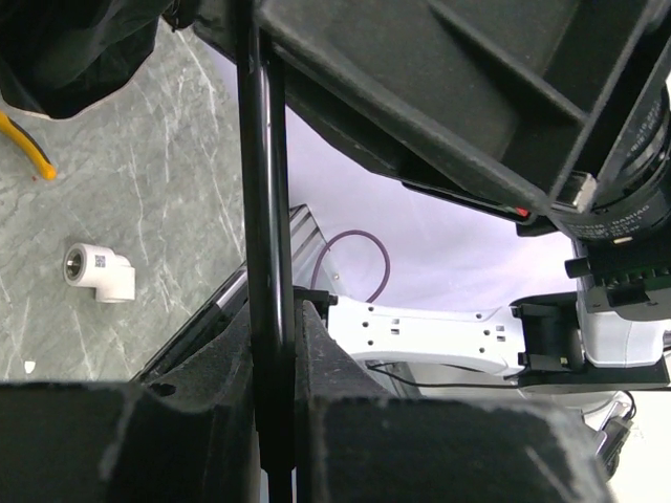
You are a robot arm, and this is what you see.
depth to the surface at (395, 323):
448 mm
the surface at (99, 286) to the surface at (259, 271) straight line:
353 mm
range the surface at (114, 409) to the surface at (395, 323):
423 mm
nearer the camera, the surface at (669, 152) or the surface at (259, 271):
the surface at (259, 271)
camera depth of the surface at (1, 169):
357 mm
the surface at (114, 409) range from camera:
36 mm
